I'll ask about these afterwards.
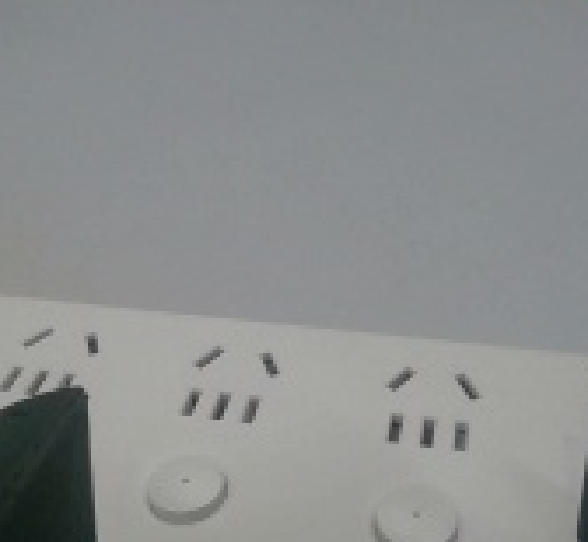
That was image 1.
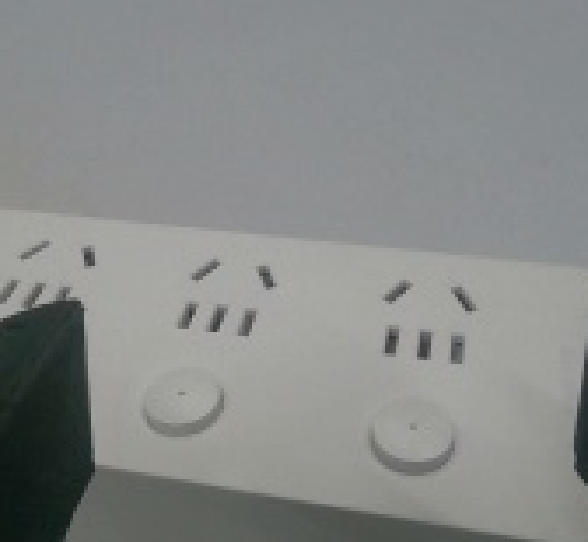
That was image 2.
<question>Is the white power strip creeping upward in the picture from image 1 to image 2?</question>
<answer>yes</answer>
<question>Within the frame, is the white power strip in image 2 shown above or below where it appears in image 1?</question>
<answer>above</answer>
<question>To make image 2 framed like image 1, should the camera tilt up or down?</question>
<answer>up</answer>
